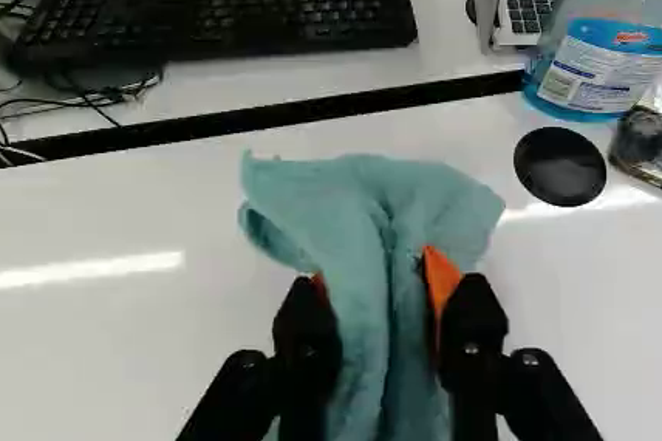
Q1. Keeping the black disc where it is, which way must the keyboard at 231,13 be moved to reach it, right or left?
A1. right

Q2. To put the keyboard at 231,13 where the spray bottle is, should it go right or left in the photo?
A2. right

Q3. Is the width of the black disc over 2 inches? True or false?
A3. true

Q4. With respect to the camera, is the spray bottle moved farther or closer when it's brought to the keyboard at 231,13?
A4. farther

